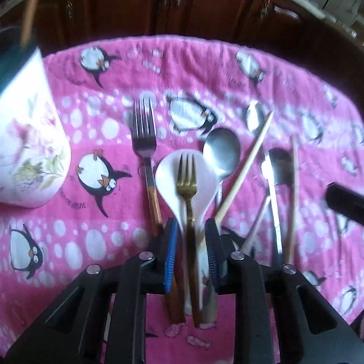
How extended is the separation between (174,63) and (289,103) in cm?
16.9

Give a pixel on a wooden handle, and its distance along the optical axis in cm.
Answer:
[154, 206], 13.5 cm

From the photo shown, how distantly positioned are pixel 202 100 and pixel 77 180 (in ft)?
0.51

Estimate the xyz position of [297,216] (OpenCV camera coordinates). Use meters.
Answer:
(0.123, 0.037, 0.152)

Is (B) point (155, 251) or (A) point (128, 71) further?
(A) point (128, 71)

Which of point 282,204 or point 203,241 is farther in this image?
point 282,204

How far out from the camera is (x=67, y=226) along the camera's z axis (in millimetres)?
121

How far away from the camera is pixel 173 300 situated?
0.363 feet

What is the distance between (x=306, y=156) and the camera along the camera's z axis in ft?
0.62

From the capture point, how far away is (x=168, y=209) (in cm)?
13.9

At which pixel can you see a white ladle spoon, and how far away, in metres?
[170,179], 0.148 metres

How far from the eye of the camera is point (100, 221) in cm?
12.7

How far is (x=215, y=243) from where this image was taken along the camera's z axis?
89 mm

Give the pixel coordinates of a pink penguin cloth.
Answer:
(52, 238)

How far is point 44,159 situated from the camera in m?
0.10

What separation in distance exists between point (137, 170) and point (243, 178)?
97mm

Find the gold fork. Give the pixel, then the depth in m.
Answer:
[187,179], 0.147 m

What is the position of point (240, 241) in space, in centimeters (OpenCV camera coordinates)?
(5.0, 5.1, 13.7)

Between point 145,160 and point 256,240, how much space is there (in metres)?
0.12

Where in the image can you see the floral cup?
(15, 140)

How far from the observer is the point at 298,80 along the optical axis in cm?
18.8

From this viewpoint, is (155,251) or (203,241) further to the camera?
(203,241)
